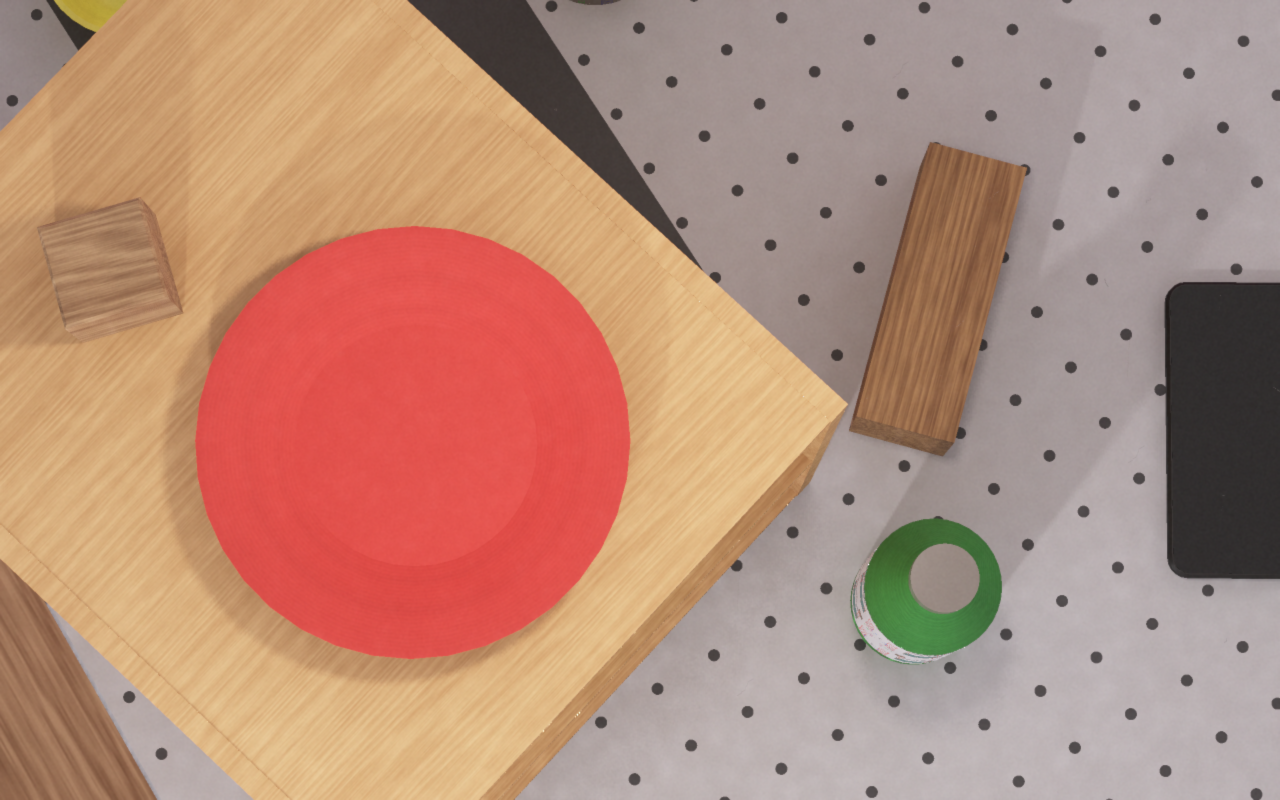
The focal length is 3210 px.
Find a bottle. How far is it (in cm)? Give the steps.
Location: (926, 592)
Edge pixels: (879, 546), (973, 640)
Size in pixels = sqrt((973 - 879)**2 + (640 - 546)**2) = 133 px
True size ~ 6.0 cm
Distance = focal length * true size / size in pixels = 3210 * 6.0 / 133 = 144.8 cm
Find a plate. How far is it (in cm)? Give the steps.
Location: (412, 442)
Edge pixels: (259, 595), (565, 289)
Size in pixels = sqrt((565 - 259)**2 + (595 - 289)**2) = 433 px
True size ~ 16.7 cm
Distance = focal length * true size / size in pixels = 3210 * 16.7 / 433 = 123.8 cm
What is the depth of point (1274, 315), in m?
1.584
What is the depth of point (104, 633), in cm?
125.2
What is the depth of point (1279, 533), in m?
1.571
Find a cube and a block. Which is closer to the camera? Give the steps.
Cube: pixel (110, 270), depth ~ 122.8 cm
Block: pixel (938, 299), depth ~ 153.0 cm
Comparison: 122.8 < 153.0
Answer: cube
